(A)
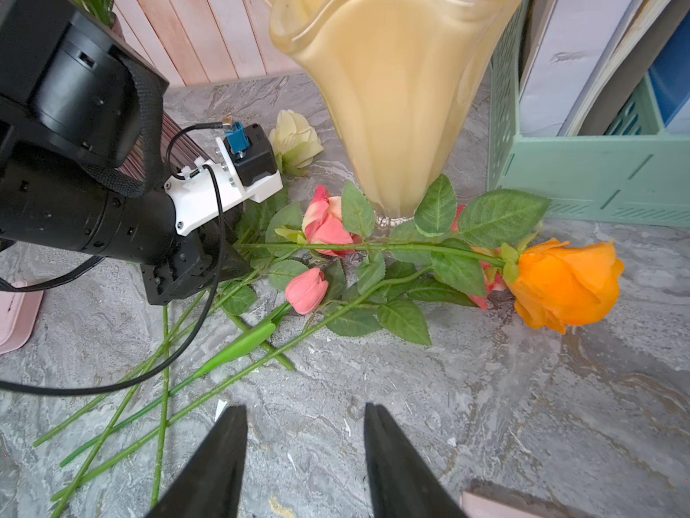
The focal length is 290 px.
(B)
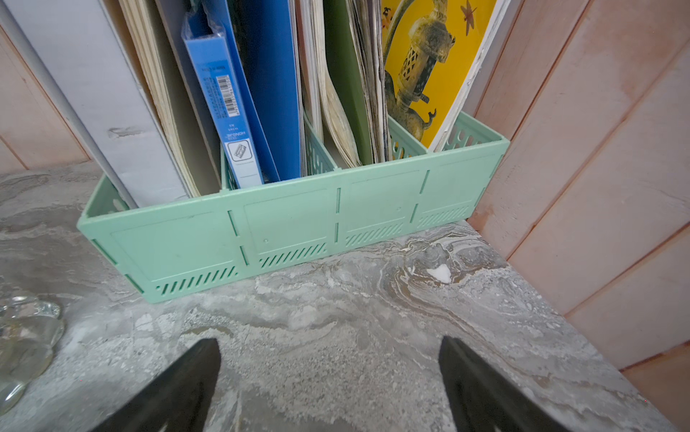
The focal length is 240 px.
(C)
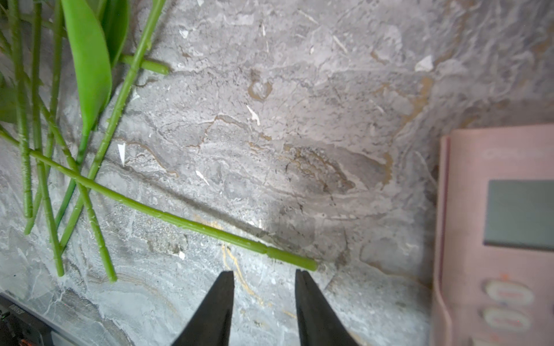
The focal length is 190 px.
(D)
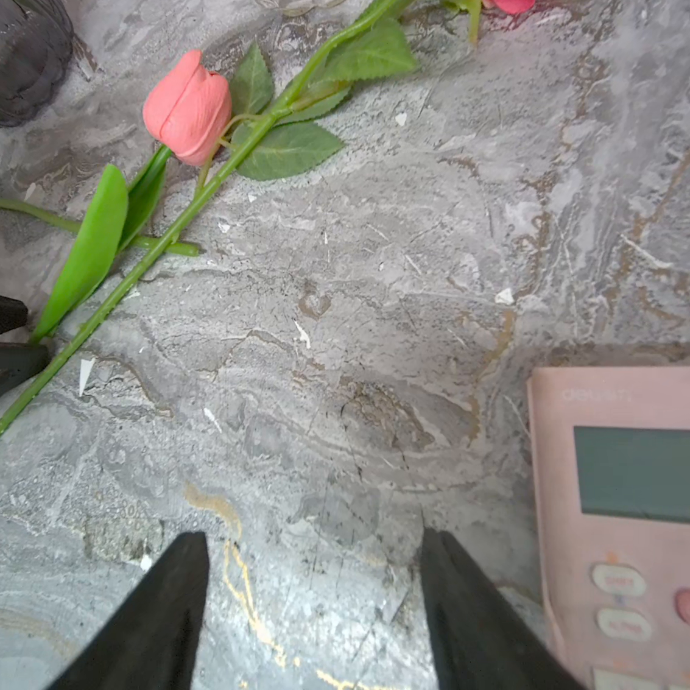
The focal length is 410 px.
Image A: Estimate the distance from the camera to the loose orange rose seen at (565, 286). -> From where the picture was taken, the loose orange rose seen at (565, 286) is about 200 millimetres away.
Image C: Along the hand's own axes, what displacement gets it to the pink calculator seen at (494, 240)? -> The arm brings its fingertips to the pink calculator seen at (494, 240) by translating the gripper 83 millimetres to the right, 35 millimetres up and 10 millimetres back.
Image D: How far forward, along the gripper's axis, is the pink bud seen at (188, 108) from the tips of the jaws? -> Along the gripper's pointing direction, the pink bud seen at (188, 108) lies ahead of the fingertips by 149 millimetres.
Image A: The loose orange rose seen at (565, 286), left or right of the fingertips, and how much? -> The left/right displacement of the loose orange rose seen at (565, 286) relative to the tool tip is 176 millimetres to the right.
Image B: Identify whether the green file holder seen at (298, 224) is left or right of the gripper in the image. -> To bring the tool in line with the green file holder seen at (298, 224), nudge it left.
